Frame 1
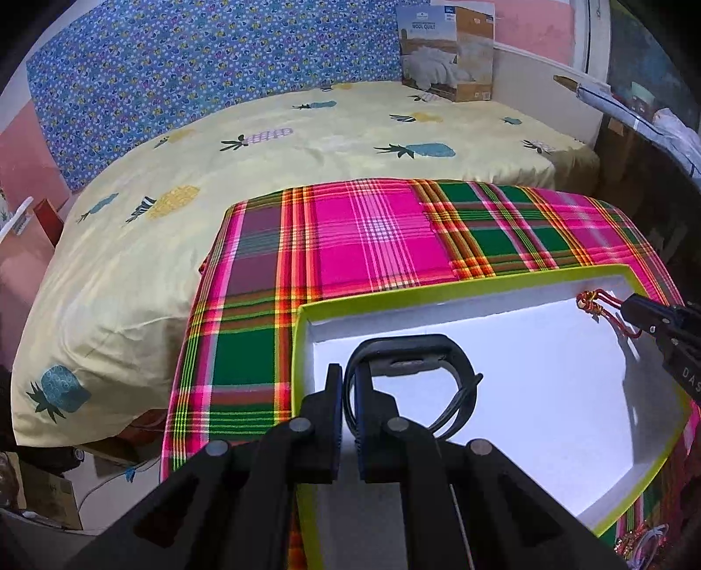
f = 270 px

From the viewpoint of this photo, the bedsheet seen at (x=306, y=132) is 59.4 cm away.
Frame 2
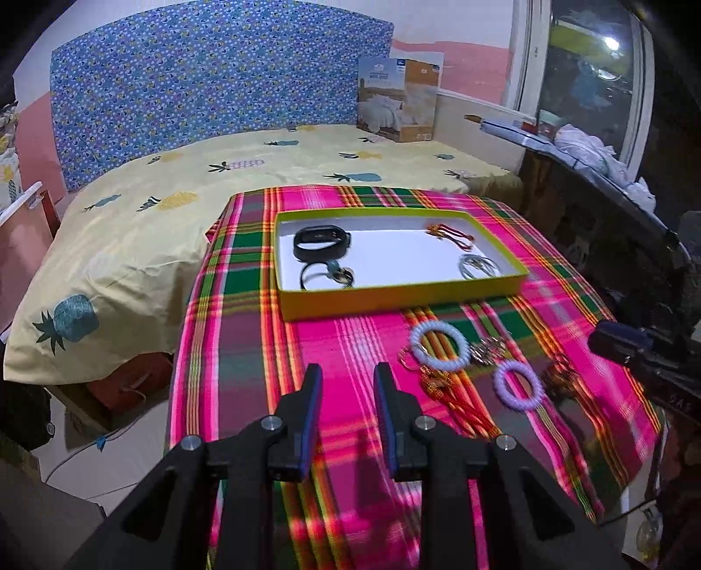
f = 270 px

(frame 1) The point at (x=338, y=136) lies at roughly 55.8 cm from the camera.
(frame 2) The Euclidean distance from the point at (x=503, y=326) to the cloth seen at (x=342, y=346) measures 17.1 cm.
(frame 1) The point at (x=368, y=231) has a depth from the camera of 20.8 cm.
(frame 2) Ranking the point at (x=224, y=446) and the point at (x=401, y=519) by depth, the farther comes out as the point at (x=401, y=519).
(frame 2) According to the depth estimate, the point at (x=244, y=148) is 97.1 cm from the camera.
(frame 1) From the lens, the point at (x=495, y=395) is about 12.4 cm away.
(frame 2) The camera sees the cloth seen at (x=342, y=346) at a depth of 21.6 cm.
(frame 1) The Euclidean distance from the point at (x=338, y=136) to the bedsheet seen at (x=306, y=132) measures 10.1 cm.
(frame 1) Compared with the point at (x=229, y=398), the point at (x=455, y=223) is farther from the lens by 8.2 cm.
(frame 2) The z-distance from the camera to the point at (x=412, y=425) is 7.6 cm.
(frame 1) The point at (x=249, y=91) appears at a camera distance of 83.5 cm.
